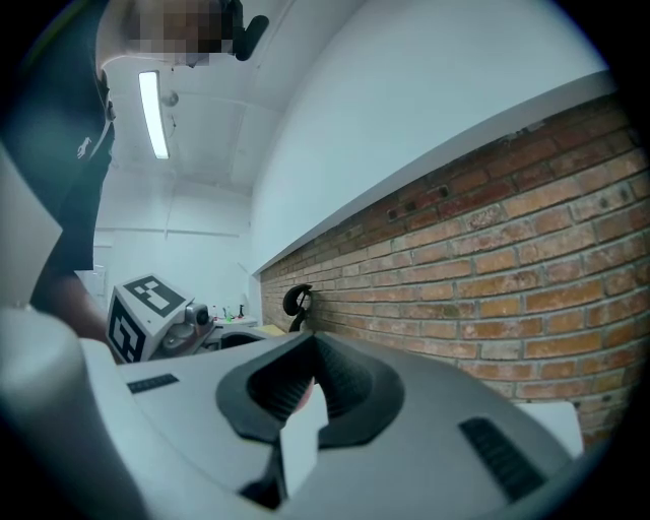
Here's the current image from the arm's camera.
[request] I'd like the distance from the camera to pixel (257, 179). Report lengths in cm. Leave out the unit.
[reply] 228.3
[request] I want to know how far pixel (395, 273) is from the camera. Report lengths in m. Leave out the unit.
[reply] 0.513
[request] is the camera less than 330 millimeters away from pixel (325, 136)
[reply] Nope.
